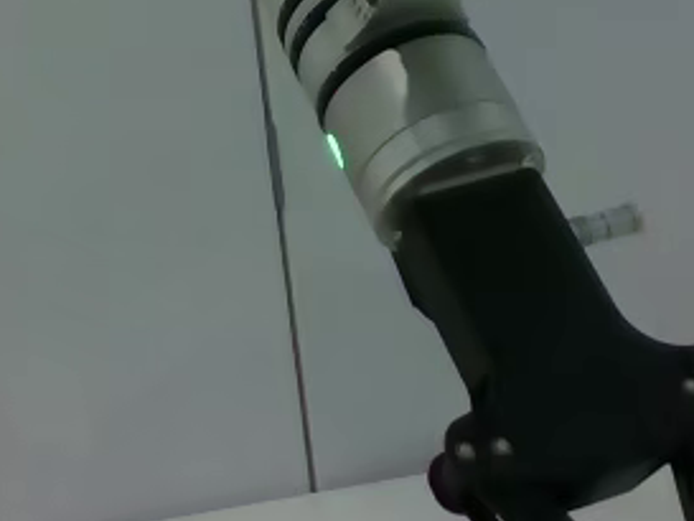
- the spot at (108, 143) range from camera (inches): 31
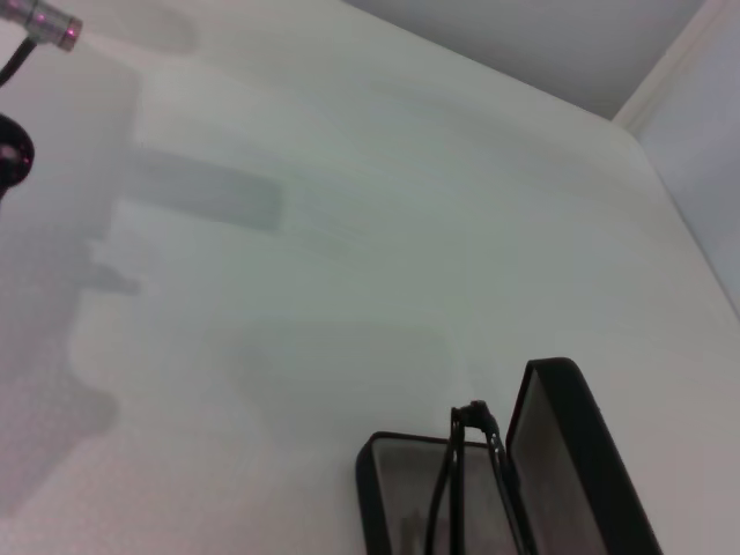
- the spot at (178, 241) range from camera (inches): 13
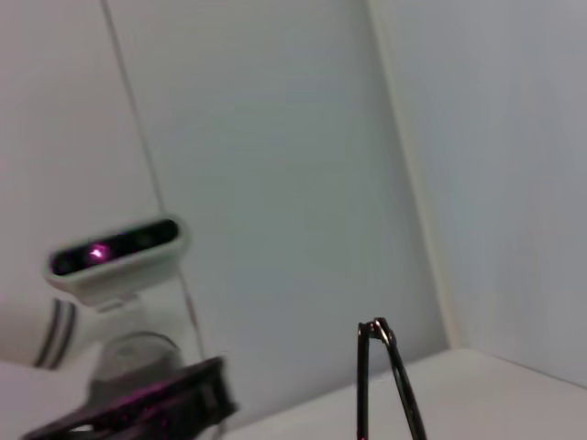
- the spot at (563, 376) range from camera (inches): 27
